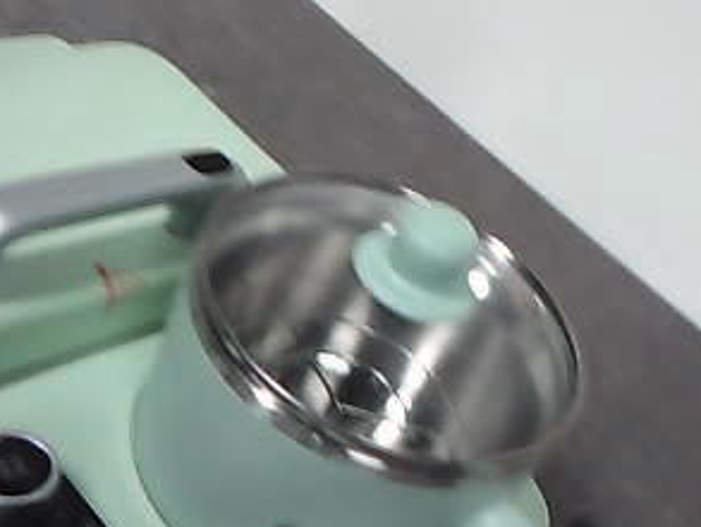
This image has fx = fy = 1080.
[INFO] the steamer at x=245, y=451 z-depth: 0.366 m
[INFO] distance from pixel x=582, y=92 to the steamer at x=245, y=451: 0.515 m
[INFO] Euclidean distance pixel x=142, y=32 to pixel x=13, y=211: 0.412 m
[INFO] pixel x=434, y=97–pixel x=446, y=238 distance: 0.517 m
